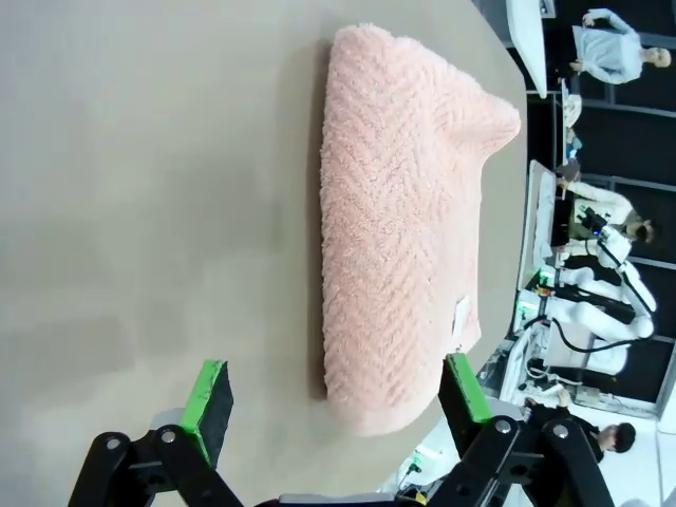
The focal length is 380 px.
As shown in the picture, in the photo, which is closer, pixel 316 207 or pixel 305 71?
pixel 305 71

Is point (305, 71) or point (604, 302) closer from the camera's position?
point (305, 71)

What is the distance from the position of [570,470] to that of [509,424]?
0.025m

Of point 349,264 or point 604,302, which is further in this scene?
point 604,302

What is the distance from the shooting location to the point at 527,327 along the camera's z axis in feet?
6.339

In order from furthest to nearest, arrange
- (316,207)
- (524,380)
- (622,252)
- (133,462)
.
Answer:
(524,380) > (622,252) > (316,207) > (133,462)

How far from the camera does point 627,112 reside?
10.628 feet

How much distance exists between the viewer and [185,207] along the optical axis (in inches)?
6.17

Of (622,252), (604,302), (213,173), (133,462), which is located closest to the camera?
(133,462)

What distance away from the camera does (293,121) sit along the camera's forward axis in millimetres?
200

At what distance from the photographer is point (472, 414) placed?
105 millimetres

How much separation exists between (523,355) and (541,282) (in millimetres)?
486

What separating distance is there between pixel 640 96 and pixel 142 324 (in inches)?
198.04

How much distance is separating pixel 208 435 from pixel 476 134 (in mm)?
271

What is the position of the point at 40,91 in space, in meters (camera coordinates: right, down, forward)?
(-0.104, -0.059, 0.096)

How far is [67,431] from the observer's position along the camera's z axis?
0.118 meters

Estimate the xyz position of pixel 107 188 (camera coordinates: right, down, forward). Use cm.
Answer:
(-8.7, -2.7, 12.6)

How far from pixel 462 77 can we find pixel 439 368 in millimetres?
208

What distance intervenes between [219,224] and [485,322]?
565mm

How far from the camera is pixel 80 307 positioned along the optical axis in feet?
0.404

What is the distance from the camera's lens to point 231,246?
7.12 inches

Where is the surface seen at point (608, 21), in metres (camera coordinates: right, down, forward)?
(2.010, -1.759, 1.895)

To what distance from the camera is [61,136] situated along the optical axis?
0.107m
